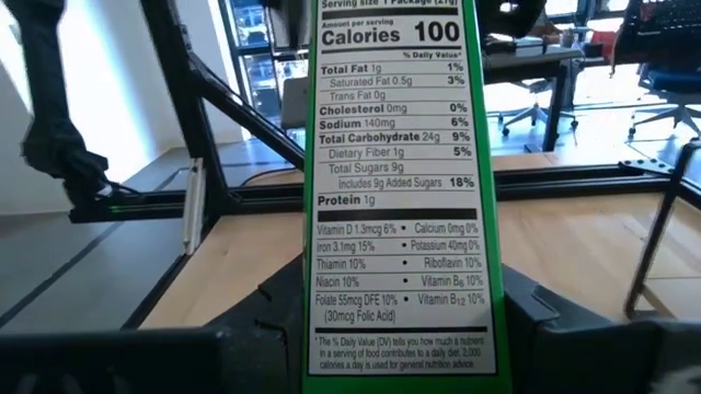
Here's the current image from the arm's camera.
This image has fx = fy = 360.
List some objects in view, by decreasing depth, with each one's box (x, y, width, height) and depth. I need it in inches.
1. gray office chair: [498, 80, 80, 57]; 122.8 in
2. gray office chair: [629, 92, 72, 46]; 114.1 in
3. blue office chair: [629, 69, 72, 69]; 107.0 in
4. black desk: [483, 46, 99, 106]; 35.5 in

